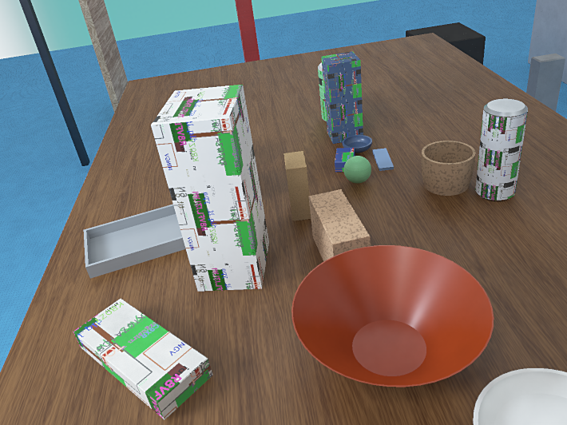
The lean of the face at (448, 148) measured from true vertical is 1 degree.
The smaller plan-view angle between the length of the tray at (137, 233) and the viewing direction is 74 degrees.
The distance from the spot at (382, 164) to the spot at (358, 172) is 0.08 m.
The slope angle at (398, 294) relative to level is 46 degrees.
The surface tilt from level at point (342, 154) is 0 degrees.
